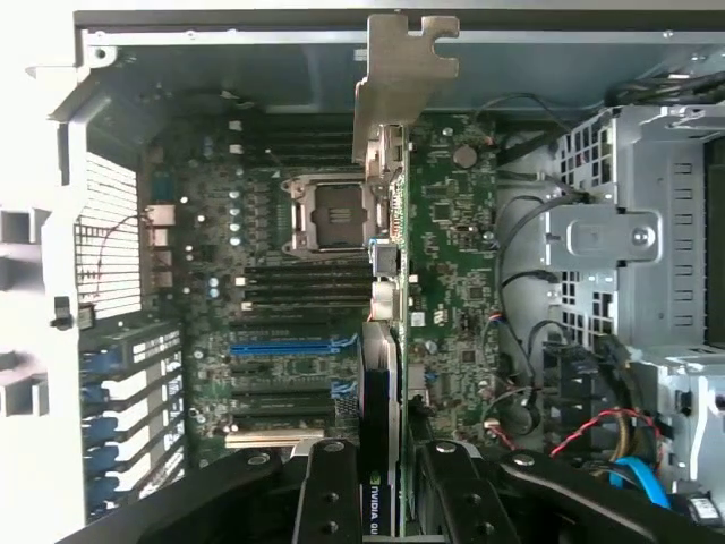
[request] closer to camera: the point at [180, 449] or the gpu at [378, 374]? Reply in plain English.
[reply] Going with the gpu at [378, 374].
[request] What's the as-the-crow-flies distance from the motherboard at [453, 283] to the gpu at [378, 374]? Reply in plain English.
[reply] I get 0.289 m.
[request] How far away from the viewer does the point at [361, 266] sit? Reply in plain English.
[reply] About 0.401 m from the camera.
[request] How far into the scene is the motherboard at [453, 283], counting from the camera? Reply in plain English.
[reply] Its depth is about 0.407 m.
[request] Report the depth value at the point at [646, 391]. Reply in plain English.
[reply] Its depth is about 0.329 m.
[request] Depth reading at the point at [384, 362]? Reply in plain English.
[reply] The point at [384, 362] sits about 0.135 m away.
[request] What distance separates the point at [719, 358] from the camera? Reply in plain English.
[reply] About 0.288 m.
